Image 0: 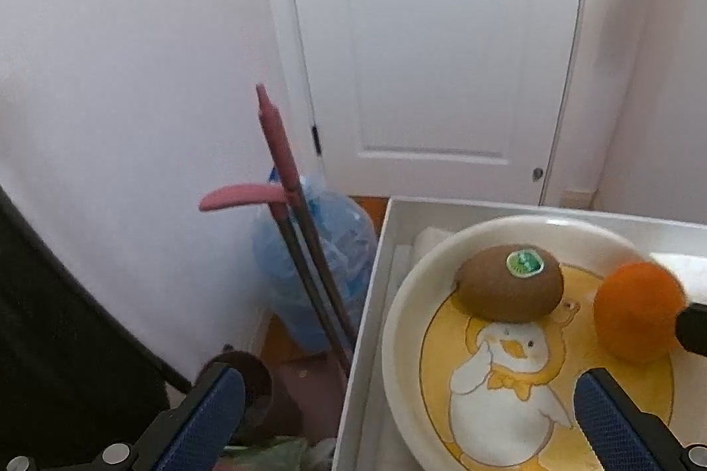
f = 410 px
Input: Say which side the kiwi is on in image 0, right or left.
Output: Right.
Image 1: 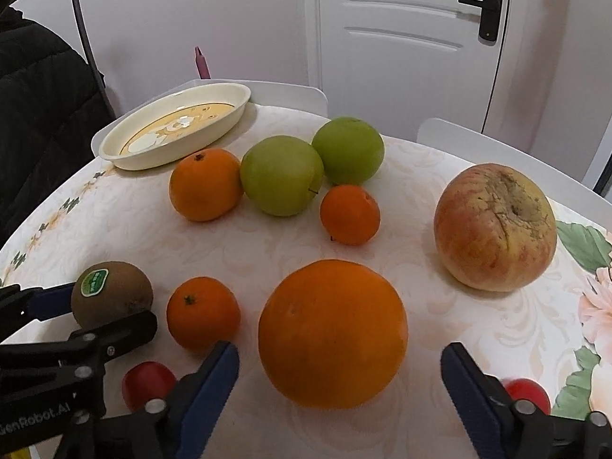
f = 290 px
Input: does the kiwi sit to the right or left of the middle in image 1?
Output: Left.
